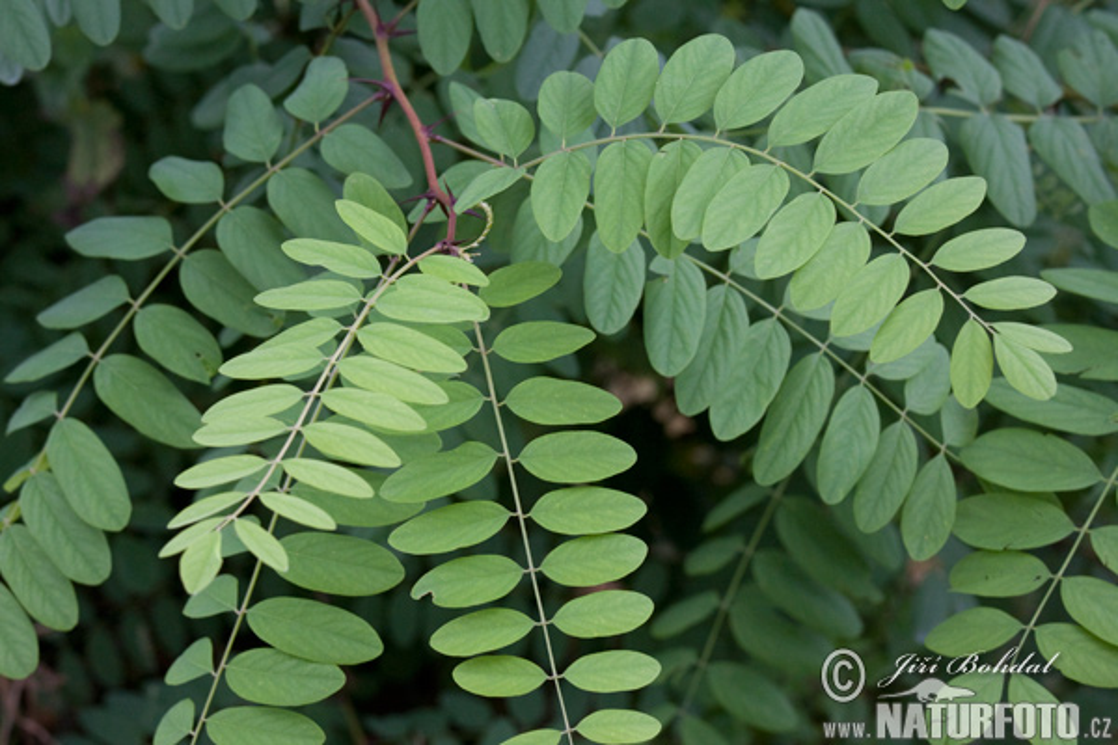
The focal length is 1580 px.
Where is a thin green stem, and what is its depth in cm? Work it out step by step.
Location: (731, 596)
Edges: (679, 714), (783, 481)
Apparent size = sqrt((783 - 679)**2 + (714 - 481)**2) = 255 px
Real size ~ 9.2 cm
Depth = focal length * real size / apparent size = 1580 * 9.2 / 255 = 57.0 cm
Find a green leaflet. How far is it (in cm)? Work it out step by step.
Location: (1029, 460)
Edges: (964, 451), (1100, 474)
Apparent size = sqrt((1100 - 964)**2 + (474 - 451)**2) = 138 px
Real size ~ 4.0 cm
Depth = focal length * real size / apparent size = 1580 * 4.0 / 138 = 45.8 cm
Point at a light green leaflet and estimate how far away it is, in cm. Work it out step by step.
Location: (315, 630)
Edges: (248, 613), (382, 649)
Apparent size = sqrt((382 - 248)**2 + (649 - 613)**2) = 139 px
Real size ~ 3.6 cm
Depth = focal length * real size / apparent size = 1580 * 3.6 / 139 = 40.9 cm
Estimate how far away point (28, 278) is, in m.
0.675
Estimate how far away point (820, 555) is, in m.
0.538
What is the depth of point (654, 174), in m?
0.424
